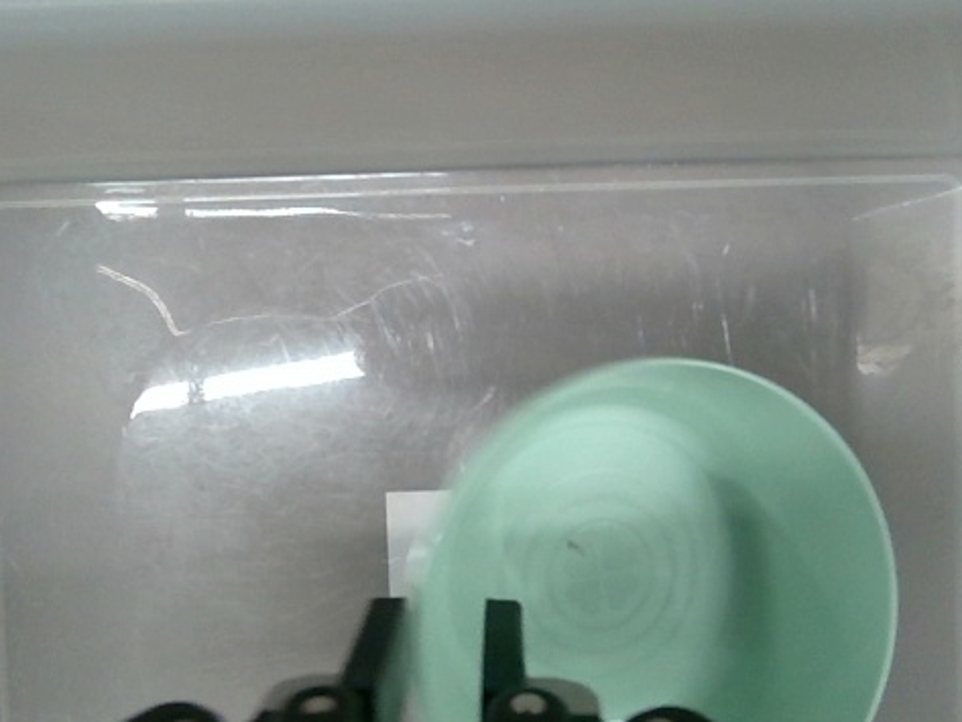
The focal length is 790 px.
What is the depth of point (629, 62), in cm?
15.2
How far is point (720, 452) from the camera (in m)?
0.207
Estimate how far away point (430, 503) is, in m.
0.229
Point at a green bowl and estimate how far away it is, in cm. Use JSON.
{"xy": [680, 523], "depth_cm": 21.3}
